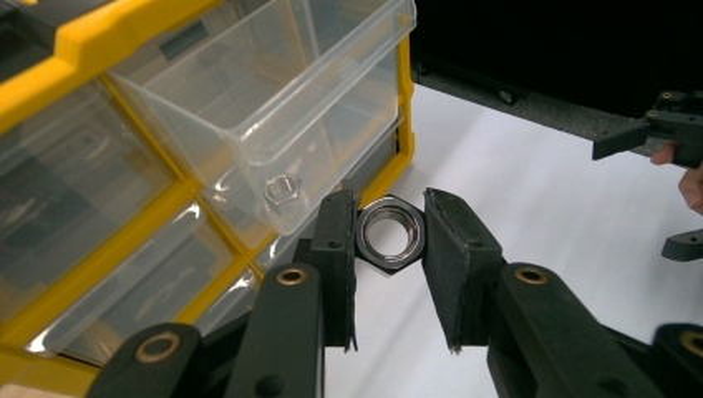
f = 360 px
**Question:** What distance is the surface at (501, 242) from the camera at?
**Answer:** roughly 41 centimeters

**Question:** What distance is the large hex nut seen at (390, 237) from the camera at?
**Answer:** roughly 43 centimeters

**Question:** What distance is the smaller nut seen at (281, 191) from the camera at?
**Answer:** roughly 18 centimeters

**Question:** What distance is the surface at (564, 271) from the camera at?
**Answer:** roughly 38 centimeters

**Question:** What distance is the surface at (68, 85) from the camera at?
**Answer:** roughly 15 centimeters

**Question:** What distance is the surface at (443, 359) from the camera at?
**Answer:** roughly 34 centimeters

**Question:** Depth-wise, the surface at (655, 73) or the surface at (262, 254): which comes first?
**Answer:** the surface at (262, 254)

